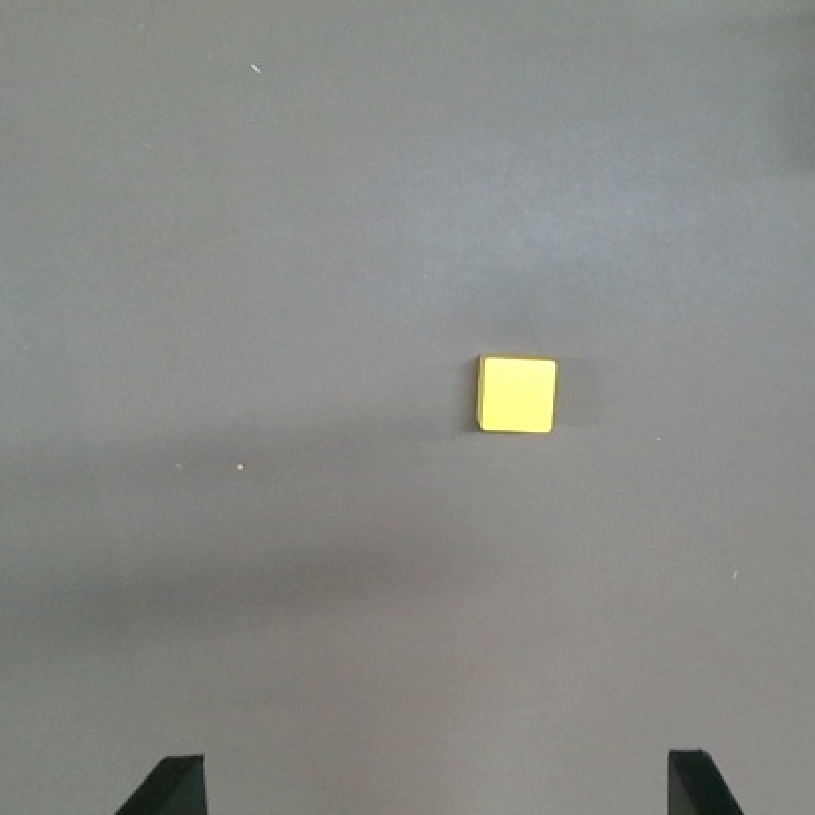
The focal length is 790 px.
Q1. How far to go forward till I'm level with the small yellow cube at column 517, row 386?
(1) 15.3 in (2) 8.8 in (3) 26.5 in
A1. 1

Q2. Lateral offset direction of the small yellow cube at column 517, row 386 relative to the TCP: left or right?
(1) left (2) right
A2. 2

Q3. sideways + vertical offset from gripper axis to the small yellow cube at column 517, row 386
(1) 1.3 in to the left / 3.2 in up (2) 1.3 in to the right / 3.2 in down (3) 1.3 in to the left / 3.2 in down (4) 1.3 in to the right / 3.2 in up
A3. 4

